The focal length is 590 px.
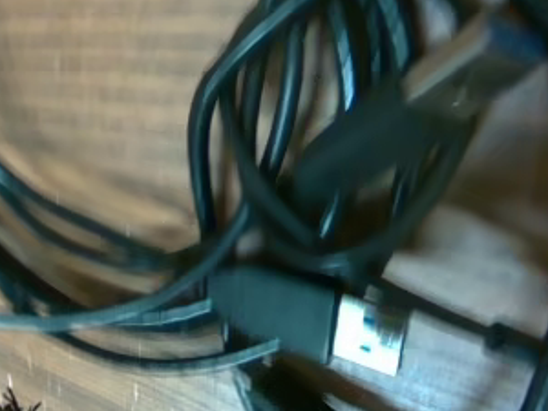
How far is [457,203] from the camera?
0.126 metres

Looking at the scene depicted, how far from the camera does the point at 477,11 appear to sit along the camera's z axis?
0.377ft

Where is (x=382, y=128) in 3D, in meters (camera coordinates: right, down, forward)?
(0.016, -0.012, 0.098)

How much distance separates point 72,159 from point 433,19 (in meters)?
0.093

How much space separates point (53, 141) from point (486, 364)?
11.7 centimetres

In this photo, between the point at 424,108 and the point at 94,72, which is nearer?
the point at 424,108

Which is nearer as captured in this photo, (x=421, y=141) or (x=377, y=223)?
(x=421, y=141)

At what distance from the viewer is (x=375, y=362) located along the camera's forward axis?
4.77 inches

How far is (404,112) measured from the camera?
0.312 feet

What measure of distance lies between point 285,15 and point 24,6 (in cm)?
7.6

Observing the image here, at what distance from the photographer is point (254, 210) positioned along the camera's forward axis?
0.397 ft

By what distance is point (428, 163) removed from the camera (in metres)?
0.112

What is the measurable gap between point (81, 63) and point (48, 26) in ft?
0.043

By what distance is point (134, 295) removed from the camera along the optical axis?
6.30 inches

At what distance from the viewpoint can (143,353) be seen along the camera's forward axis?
16.4 centimetres

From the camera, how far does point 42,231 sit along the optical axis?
16.5cm

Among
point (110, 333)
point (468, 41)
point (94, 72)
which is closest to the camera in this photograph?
point (468, 41)

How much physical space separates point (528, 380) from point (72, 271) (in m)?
0.116

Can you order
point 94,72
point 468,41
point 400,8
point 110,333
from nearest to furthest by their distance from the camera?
point 468,41
point 400,8
point 94,72
point 110,333

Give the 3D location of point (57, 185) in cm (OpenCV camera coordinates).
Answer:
(-6.0, -0.6, 15.8)

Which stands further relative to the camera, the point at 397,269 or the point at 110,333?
the point at 110,333

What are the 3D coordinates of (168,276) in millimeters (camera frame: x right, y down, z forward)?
(-28, 19, 152)

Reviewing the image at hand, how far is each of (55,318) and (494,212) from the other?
0.378 ft
